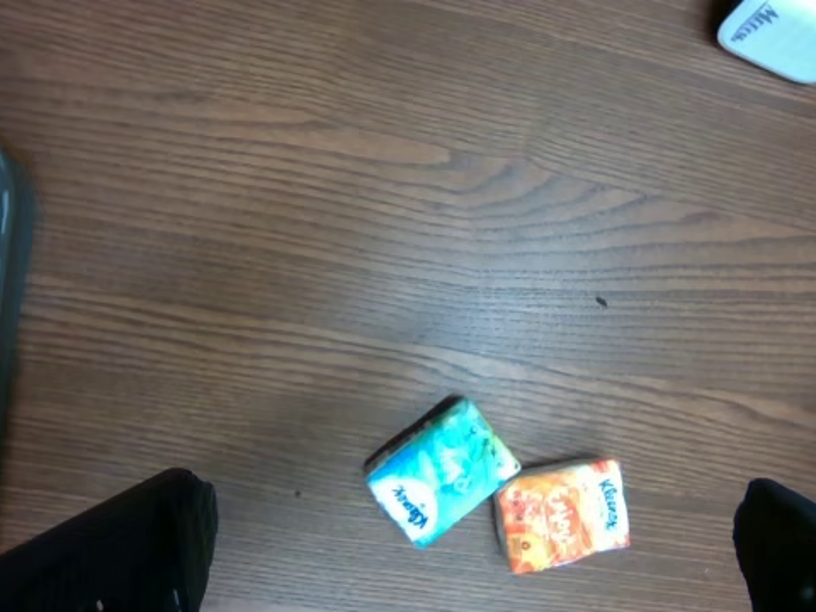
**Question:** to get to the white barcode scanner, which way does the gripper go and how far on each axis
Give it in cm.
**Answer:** right by 21.2 centimetres, up by 7.2 centimetres and forward by 31.4 centimetres

